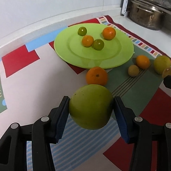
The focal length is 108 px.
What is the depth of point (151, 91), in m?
0.211
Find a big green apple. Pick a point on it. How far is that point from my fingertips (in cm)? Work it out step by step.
Where the fingertips would meet: pixel (91, 98), depth ~ 13.1 cm
Big green apple: pixel (91, 107), depth ~ 9.0 cm
Forward = object depth - fingertip depth = 9.0 - 13.1 = -4.1 cm
Right of the fingertips ~ 0.0 cm
Down from the fingertips ~ -0.3 cm
Total distance = sqrt(forward**2 + right**2 + down**2) = sqrt((-4.1)**2 + 0.0**2 + (-0.3)**2) = 4.1 cm
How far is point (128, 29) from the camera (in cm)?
40.3
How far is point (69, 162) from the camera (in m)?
0.117
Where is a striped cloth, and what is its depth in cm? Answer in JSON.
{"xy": [22, 85], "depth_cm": 20.2}
